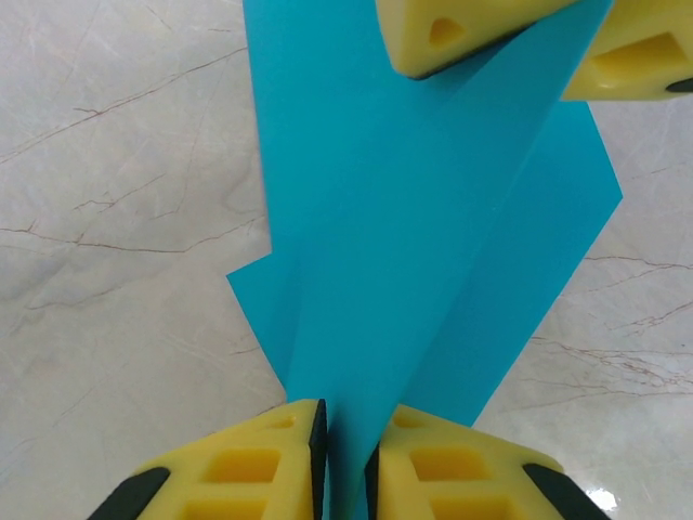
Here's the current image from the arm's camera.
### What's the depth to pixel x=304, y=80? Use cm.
12.5 cm from the camera.

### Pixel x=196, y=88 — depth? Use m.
Maybe 0.128 m.

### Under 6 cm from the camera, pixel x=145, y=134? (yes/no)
No

